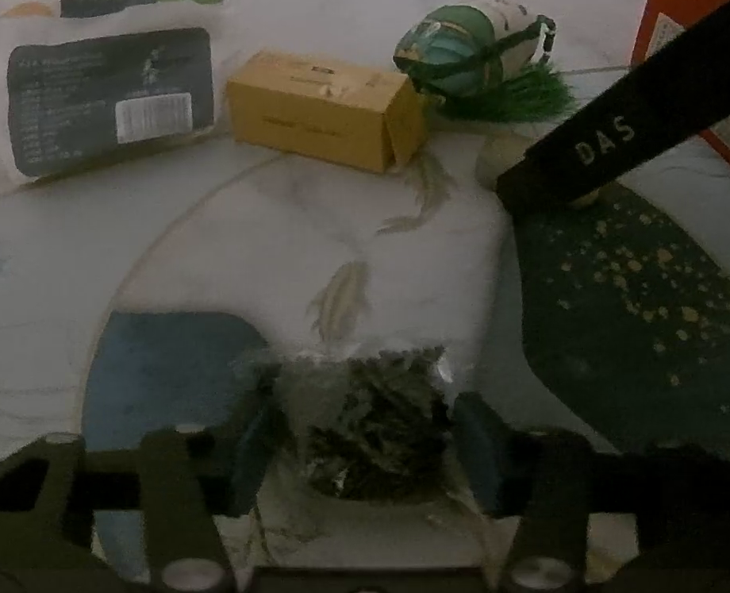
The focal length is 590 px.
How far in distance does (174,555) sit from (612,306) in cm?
17.5

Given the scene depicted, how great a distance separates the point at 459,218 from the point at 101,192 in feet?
0.477

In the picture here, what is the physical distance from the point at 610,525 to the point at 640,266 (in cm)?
10.4

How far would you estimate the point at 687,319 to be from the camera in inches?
7.63

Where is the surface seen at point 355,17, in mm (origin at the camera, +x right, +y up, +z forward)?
(-6, 161, 316)

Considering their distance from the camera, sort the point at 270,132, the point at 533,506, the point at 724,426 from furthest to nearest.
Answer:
the point at 270,132
the point at 724,426
the point at 533,506

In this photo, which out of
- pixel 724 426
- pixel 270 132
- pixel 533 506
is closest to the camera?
pixel 533 506

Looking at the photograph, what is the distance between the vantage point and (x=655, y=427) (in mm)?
169

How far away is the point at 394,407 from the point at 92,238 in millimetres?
146

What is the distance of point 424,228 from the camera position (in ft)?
0.713

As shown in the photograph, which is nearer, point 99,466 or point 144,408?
point 99,466

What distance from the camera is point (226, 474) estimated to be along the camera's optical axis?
0.092m

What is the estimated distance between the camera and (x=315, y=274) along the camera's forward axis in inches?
8.03

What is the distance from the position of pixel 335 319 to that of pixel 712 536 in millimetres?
144

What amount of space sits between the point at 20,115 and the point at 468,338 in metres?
0.194

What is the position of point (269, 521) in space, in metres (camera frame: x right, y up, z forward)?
(-0.026, -0.062, 0.153)

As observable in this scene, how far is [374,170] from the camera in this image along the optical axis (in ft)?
0.755

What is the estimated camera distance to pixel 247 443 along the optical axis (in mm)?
105

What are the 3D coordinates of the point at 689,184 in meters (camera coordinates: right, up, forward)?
(0.148, 0.050, 0.238)

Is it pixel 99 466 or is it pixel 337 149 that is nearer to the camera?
pixel 99 466

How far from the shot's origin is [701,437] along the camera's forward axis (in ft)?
0.547

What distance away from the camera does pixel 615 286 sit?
7.97 inches

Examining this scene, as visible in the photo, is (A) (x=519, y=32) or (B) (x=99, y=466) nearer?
(B) (x=99, y=466)
